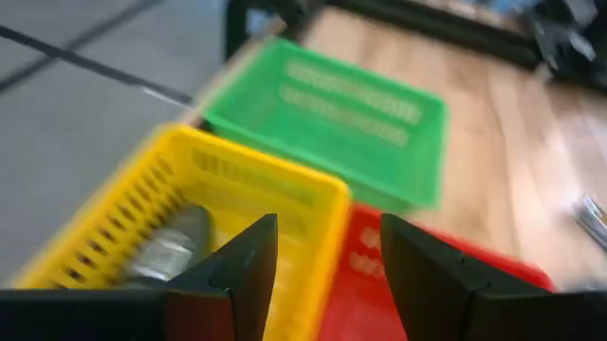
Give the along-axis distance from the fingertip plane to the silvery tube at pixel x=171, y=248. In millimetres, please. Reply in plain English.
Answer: 39 mm in the pointing direction.
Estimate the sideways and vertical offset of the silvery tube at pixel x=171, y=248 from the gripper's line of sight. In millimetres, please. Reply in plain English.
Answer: Adjust 80 mm left and 35 mm down.
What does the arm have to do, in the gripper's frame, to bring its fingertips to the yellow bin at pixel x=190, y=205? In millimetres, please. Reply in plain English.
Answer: In the end effector's own frame, reaching the yellow bin at pixel x=190, y=205 takes a move of 83 mm left, 29 mm down and 78 mm forward.
